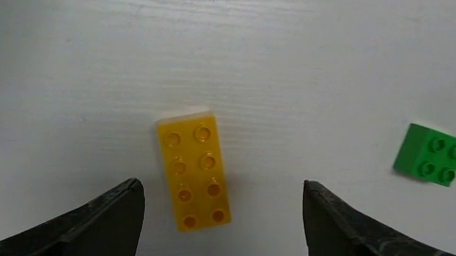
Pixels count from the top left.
### How far does the arm still need to advance before the fingertips are even with the green brick?
5.9 cm

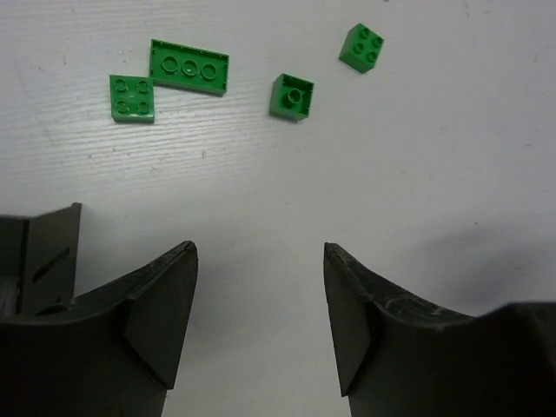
### How far does the arm still need to advance before the fingertips are even with the green lego at [182, 67]?
18.6 cm

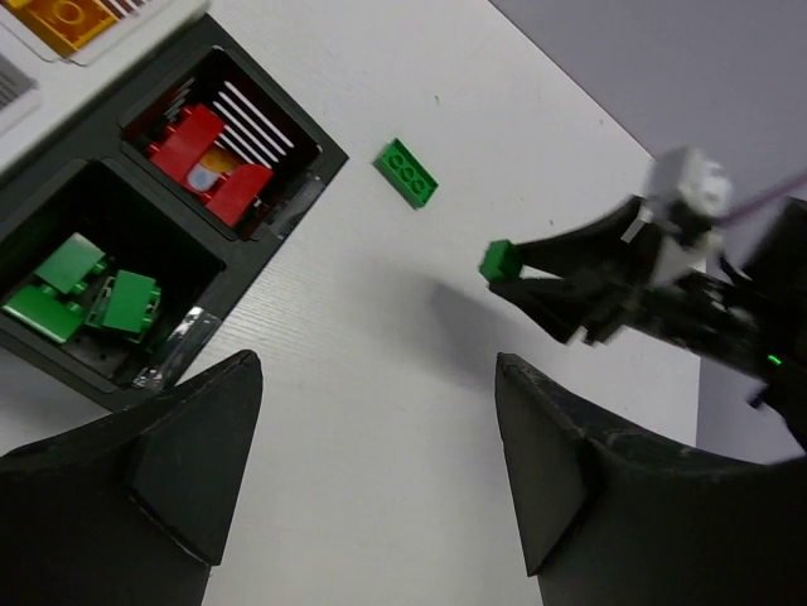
### How far does the arm still need to advance before the fingertips are even with the small green lego at [77, 259]?
11.3 cm

